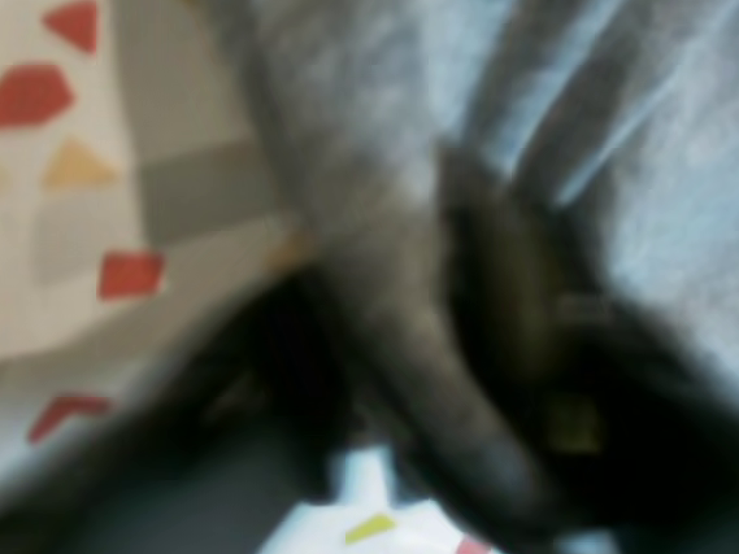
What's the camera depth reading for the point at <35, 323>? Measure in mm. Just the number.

103

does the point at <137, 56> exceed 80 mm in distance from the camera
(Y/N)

Y

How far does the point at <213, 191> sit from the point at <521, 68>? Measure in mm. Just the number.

49

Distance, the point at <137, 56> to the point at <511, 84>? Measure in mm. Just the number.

53

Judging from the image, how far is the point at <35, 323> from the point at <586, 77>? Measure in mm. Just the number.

89

